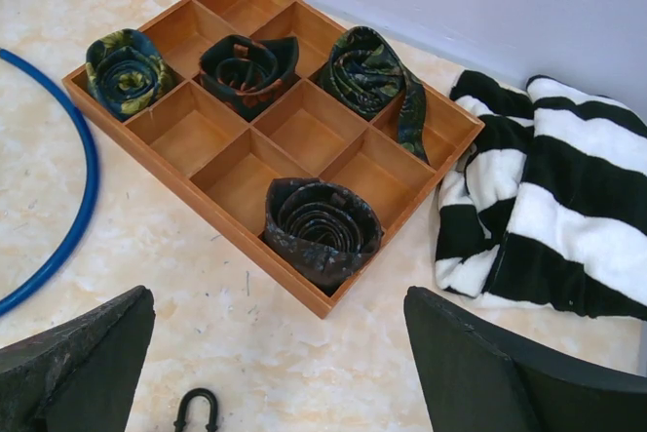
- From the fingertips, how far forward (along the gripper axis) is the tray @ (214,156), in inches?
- 9.2 in.
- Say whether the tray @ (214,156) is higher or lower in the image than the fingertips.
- Higher.
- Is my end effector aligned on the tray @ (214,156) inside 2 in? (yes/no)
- No.
